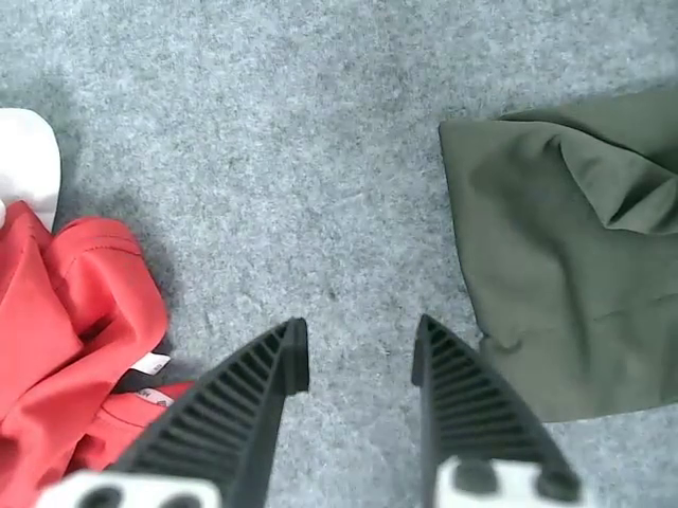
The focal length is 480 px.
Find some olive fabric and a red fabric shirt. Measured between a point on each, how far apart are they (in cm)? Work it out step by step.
Olive fabric: pixel (564, 193), depth ≈ 25.7 cm
Red fabric shirt: pixel (83, 314), depth ≈ 23.3 cm
Offset in the image plane ≈ 25.3 cm
Depth offset = 25.7 - 23.3 = 2.4 cm
Distance = √(offset in the image plane² + depth offset²) = √(25.3² + 2.4²) = 25.4 cm
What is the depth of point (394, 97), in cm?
25.7
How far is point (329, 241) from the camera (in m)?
0.262
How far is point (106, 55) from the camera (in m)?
0.260
